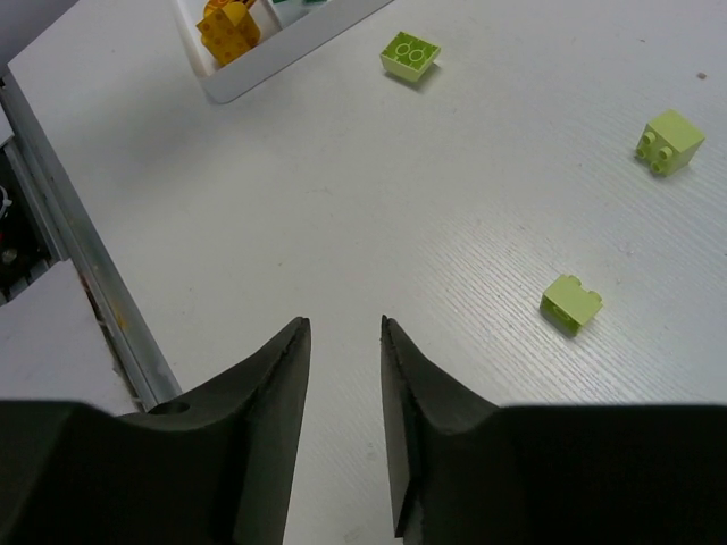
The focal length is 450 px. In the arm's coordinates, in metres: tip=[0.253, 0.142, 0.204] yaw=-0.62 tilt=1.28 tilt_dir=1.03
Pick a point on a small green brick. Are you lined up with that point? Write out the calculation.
Small green brick: pixel (407, 57)
Spot straight below the gripper: (427, 399)
Error right in the picture ≈ 0.001 m
Error up in the picture ≈ 0.302 m
Picture right, in the arm's axes = (cos(yaw), sin(yaw)) = (cos(-0.62), sin(-0.62)) = (0.814, -0.581)
Picture up, in the arm's axes = (-sin(yaw), cos(yaw)) = (0.581, 0.814)
Move = error right * picture right + error up * picture up = 0.001 * (0.814, -0.581) + 0.302 * (0.581, 0.814) = (0.176, 0.245) m
Goal = tip + move = (0.253, 0.142) + (0.176, 0.245) = (0.429, 0.387) m
Length of the move = sqrt(0.176^2 + 0.245^2) = 0.302 m
Lined up (within 0.02 m)? 0.302 >= 0.02, so no
